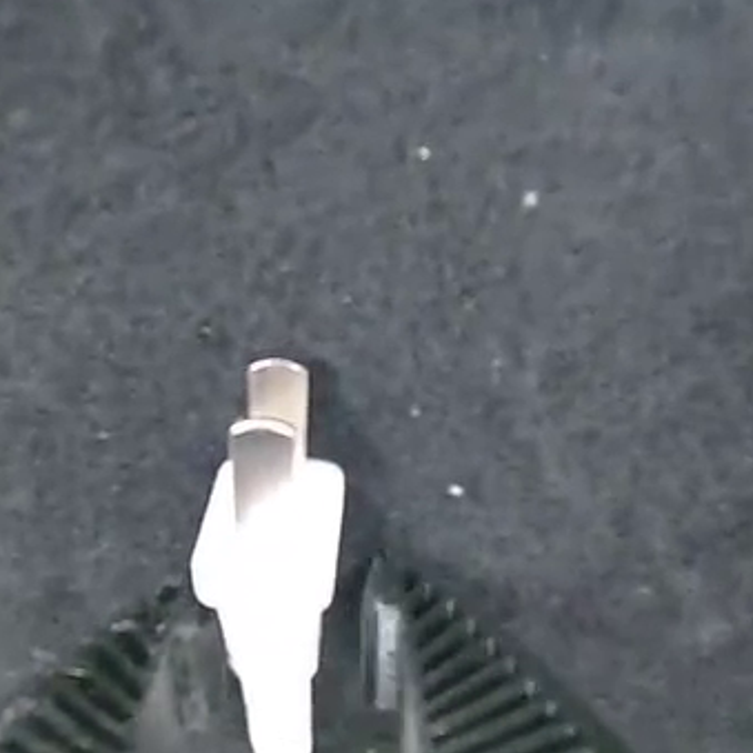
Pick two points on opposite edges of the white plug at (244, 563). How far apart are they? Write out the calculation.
Actual size ≈ 1.7 cm
Edges: (191, 557), (334, 575)
Size in pixels = √((334 - 191)² + (575 - 557)²) = 144 px
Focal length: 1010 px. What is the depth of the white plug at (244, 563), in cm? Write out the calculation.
Depth = focal length × actual size / size in pixels = 1010 × 1.7 / 144 = 11.9 cm
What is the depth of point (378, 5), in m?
0.096
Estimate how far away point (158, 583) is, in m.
0.129
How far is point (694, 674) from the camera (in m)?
0.131
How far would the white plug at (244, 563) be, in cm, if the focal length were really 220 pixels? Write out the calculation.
Depth = focal length × actual size / size in pixels = 220 × 1.7 / 144 = 2.6 cm
